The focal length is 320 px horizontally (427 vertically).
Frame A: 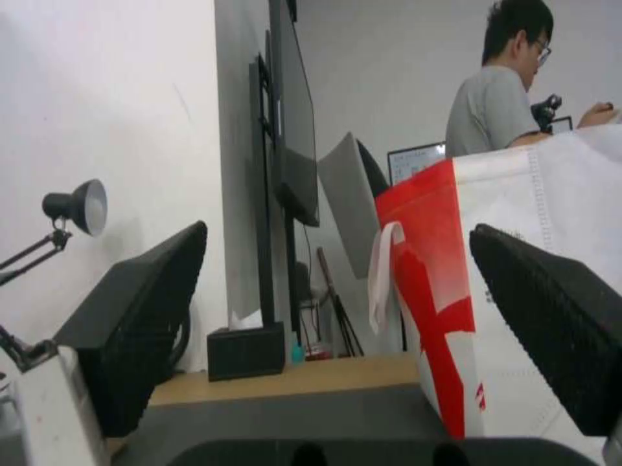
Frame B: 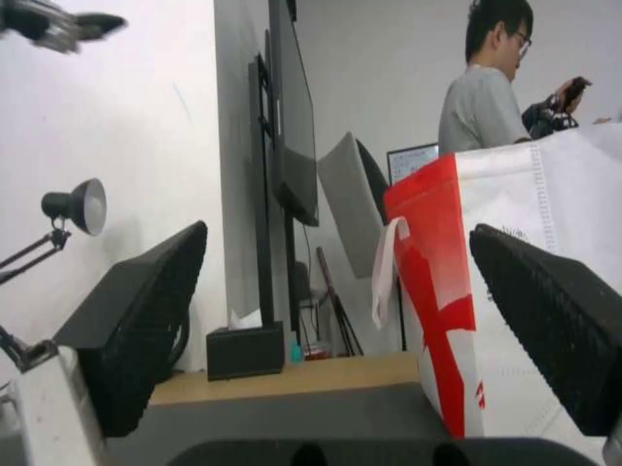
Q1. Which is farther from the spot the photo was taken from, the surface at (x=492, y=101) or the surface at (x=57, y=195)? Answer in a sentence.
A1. Between the surface at (x=57, y=195) and the surface at (x=492, y=101), the one that lies farther from the camera is the surface at (x=492, y=101).

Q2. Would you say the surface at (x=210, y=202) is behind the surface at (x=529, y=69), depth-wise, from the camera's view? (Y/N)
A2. N

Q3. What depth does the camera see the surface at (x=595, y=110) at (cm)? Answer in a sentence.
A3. Along the camera's viewing axis, the surface at (x=595, y=110) is 269.0 centimeters out.

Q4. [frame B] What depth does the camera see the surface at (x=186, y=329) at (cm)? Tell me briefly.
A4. The surface at (x=186, y=329) is at a depth of 93.7 centimeters.

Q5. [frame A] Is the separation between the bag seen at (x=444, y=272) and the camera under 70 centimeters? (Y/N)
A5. Y

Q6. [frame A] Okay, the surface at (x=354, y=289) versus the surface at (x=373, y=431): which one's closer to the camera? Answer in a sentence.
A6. Comparing the surface at (x=354, y=289) and the surface at (x=373, y=431), the smaller distance from the camera belongs to the surface at (x=373, y=431).

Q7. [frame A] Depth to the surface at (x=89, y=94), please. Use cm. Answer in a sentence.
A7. The camera's distance to the surface at (x=89, y=94) comes out to 106.4 centimeters.

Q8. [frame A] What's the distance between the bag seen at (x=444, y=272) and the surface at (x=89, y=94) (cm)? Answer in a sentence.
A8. In the real scene, the bag seen at (x=444, y=272) and the surface at (x=89, y=94) are separated by 126.6 centimeters, point to point.

